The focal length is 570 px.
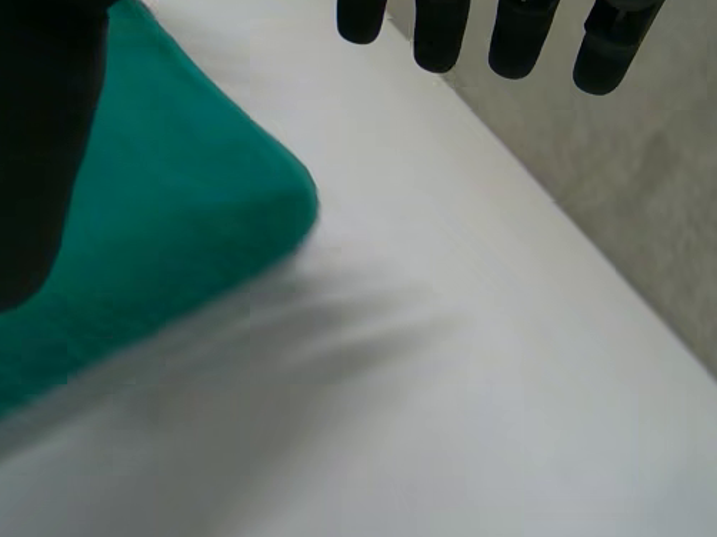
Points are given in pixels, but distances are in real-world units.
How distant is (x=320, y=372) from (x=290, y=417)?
30mm

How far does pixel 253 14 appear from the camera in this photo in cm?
48.5

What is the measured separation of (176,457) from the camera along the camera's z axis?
19.4cm

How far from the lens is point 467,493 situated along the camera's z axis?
0.836 ft

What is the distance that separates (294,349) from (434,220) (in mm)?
198

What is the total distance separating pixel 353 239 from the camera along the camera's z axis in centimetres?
33.7

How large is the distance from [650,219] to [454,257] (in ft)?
1.01

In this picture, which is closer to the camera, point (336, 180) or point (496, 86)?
point (336, 180)

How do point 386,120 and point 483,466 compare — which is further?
point 386,120

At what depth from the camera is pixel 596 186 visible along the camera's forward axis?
0.62 meters

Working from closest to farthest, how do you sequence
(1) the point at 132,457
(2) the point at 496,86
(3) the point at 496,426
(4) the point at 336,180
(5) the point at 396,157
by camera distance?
(1) the point at 132,457 < (3) the point at 496,426 < (4) the point at 336,180 < (5) the point at 396,157 < (2) the point at 496,86

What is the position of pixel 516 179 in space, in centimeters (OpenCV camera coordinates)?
(17.1, -9.7, 61.5)

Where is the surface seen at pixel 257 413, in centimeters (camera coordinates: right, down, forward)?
(-4.0, 5.7, 22.1)

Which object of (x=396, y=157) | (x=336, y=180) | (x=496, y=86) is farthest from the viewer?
(x=496, y=86)

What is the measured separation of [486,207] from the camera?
49.8cm

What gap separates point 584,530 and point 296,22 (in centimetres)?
47.4

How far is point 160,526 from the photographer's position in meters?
0.18

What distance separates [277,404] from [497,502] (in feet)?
0.38

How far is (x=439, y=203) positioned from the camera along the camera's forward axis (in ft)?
1.46

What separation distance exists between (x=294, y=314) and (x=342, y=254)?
0.06 metres

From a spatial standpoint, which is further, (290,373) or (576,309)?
(576,309)

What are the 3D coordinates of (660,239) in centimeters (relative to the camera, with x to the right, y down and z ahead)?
(31.0, -3.0, 58.6)

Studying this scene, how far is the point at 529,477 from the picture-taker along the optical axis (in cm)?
28.6
